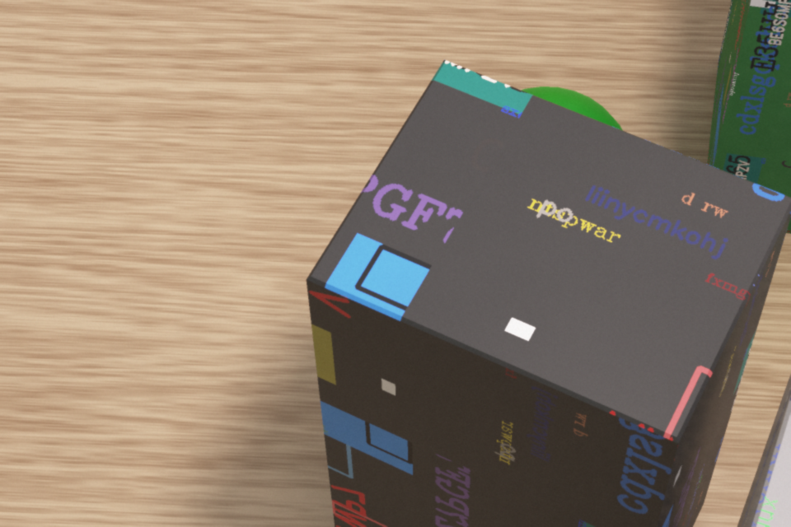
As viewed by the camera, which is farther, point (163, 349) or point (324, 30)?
point (324, 30)

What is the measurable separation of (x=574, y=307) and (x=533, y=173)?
36mm

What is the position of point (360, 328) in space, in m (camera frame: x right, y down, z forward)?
(-0.008, 0.015, 0.415)

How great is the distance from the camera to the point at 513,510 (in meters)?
0.455

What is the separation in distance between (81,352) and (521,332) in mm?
232

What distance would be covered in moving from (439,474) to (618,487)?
2.30 inches

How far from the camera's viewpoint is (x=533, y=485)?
437mm

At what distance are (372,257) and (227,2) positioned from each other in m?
0.278

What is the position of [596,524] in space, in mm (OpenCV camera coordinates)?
(48, 62, 438)

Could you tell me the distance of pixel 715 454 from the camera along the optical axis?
20.39 inches

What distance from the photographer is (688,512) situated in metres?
0.509

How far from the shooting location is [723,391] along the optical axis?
0.445 m

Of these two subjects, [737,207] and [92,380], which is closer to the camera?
[737,207]

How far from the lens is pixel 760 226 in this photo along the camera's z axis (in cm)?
41.2

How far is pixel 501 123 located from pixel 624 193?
0.034 meters

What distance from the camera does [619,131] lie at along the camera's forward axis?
0.426 metres

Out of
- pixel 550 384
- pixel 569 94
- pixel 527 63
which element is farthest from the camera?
pixel 527 63

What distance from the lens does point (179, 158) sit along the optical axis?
24.84 inches

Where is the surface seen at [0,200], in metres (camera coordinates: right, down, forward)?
(-0.133, -0.021, 0.623)

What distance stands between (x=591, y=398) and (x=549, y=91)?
8.09 inches

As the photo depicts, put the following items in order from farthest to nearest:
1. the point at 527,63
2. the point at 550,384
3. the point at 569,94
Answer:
the point at 527,63, the point at 569,94, the point at 550,384

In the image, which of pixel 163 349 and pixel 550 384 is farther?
pixel 163 349

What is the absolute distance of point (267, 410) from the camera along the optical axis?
580mm
